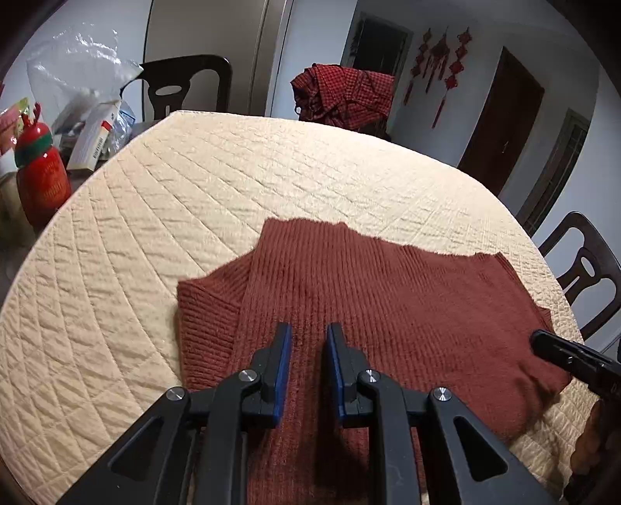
Query: depth of the cream quilted table at (194, 218)
Result: 21.0 cm
Query: Estimate depth: pixel (294, 318).
Result: 14.1 cm
Query: Find the real distance, not the image one, between the cream quilted table at (194, 218) and the rust-brown ribbed knit garment at (388, 311).
Result: 18.9 cm
Query: Which is nearest the camera out of the rust-brown ribbed knit garment at (388, 311) and the red checked cloth at (342, 95)?
Result: The rust-brown ribbed knit garment
Query: How far away from the viewer does pixel (233, 271) sit?
Result: 16.0 cm
